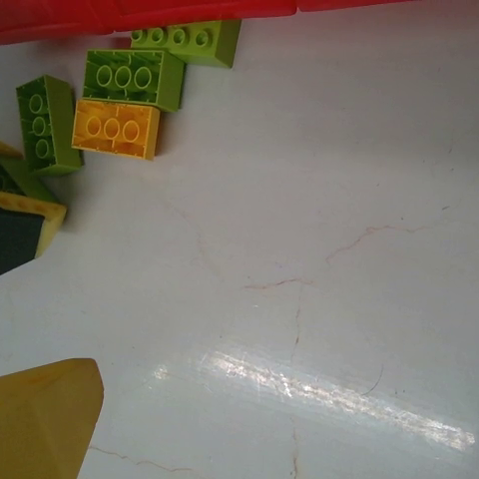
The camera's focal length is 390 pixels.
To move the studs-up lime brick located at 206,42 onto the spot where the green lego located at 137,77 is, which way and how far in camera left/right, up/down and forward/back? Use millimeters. 46 mm left; 10 mm down; 21 mm forward
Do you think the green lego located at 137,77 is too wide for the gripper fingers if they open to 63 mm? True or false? false
